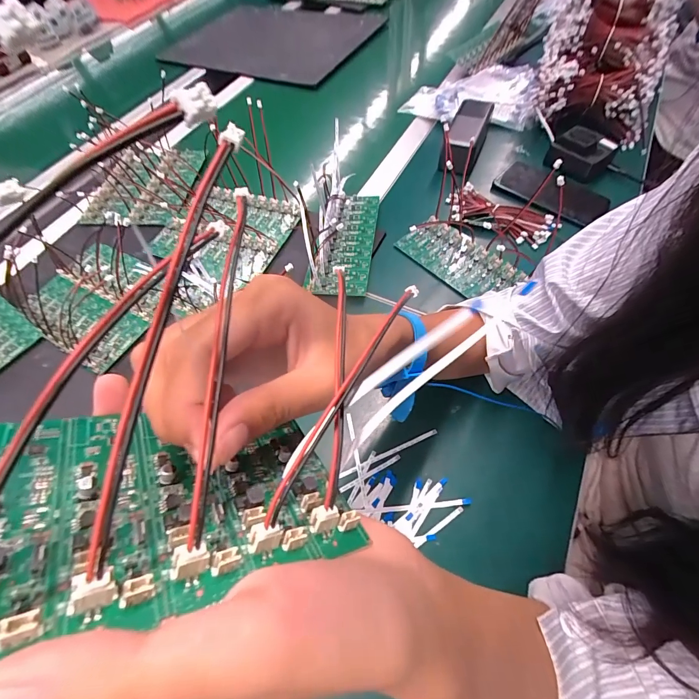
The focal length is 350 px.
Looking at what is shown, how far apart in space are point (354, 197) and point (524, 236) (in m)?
0.250

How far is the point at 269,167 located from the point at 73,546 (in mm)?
512

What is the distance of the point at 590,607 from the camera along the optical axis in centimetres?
21.1

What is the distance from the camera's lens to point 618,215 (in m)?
0.278

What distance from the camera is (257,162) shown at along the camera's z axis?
0.502 m

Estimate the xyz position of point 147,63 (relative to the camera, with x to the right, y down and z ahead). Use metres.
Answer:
(-0.504, -0.715, 0.885)

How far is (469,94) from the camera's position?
2.105 ft

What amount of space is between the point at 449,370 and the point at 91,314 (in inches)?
19.12

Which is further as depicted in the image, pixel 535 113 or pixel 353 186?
pixel 353 186

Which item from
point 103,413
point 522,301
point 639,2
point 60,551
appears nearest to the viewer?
point 60,551

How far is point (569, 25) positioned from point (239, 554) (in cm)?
84.5

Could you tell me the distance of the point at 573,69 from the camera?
552 mm

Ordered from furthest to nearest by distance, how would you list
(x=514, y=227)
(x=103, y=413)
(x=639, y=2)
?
(x=639, y=2) > (x=514, y=227) > (x=103, y=413)

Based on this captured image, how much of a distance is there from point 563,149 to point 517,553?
0.557m

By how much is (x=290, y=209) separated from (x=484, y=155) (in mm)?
353

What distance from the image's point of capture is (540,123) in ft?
1.991

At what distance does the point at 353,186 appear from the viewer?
6.004 ft

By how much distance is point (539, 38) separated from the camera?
2.470 feet

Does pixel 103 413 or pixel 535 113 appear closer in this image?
pixel 103 413

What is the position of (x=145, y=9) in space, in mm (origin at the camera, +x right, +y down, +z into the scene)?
(-621, -1036, 1079)

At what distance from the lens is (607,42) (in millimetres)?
559

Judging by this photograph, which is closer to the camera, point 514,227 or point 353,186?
point 514,227

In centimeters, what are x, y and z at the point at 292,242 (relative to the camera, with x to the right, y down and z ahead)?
(-7.9, -15.0, 49.5)
